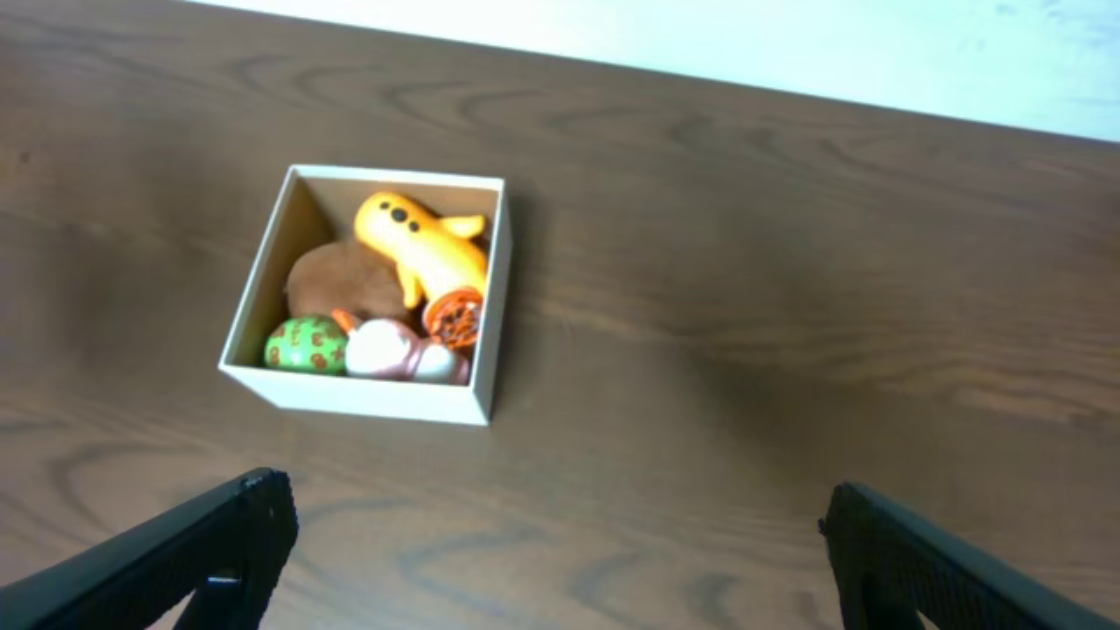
<question>Not the length, the width: how wide is the brown toy @ x=343, y=277? Answer in a sentence.</question>
<answer>It's about 8.4 centimeters across.</answer>
<question>In this picture, how far from the camera is the yellow toy @ x=422, y=238? Answer in a sentence.</question>
<answer>It's about 48.0 centimeters away.</answer>
